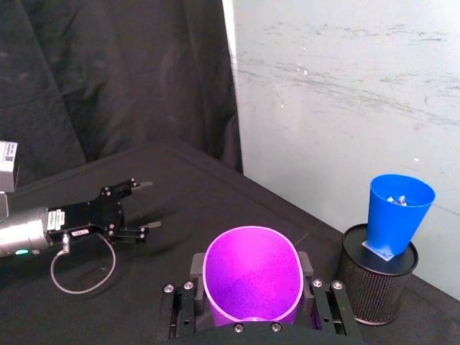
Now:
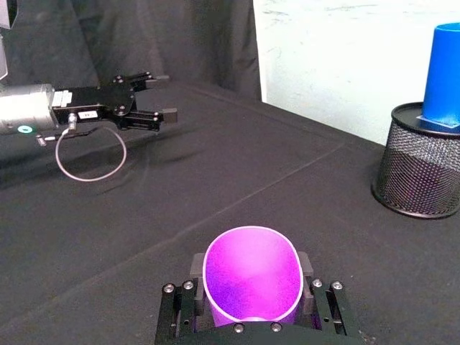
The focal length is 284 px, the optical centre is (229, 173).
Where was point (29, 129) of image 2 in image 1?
[25, 251]
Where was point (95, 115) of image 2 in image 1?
[87, 232]
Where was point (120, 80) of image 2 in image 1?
[108, 192]
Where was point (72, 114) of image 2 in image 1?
[65, 235]
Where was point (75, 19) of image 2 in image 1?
[59, 95]
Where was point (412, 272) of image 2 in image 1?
out of view
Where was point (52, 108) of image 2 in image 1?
[47, 232]
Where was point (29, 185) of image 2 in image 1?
[22, 285]
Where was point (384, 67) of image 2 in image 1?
[347, 137]
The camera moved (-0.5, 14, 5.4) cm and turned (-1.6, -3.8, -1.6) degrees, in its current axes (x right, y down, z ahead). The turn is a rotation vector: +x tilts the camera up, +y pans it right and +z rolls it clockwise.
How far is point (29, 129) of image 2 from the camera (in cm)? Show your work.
In image 1: (25, 251)
Lens distortion: small
With the camera's turn undone = (25, 251) rotated by (1.6, 3.8, 1.6) degrees = (52, 234)
Parallax in y = 234 - 129 = 105 px
Pixels from centre = 234 - 173 = 61 px
Depth = (focal length * move down - pixels from centre * move ahead) / parallax = (284 * 14 - 61 * 5.4) / 105 = (3976 - 329.4) / 105 = 3646.6 / 105 = 34.7 cm
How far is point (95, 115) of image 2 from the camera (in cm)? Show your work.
In image 1: (87, 232)
Lens distortion: small
With the camera's turn undone = (87, 232) rotated by (1.6, 3.8, 1.6) degrees = (109, 219)
Parallax in y = 219 - 115 = 104 px
Pixels from centre = 219 - 173 = 46 px
Depth = (focal length * move down - pixels from centre * move ahead) / parallax = (284 * 14 - 46 * 5.4) / 104 = (3976 - 248.4) / 104 = 3727.6 / 104 = 35.8 cm
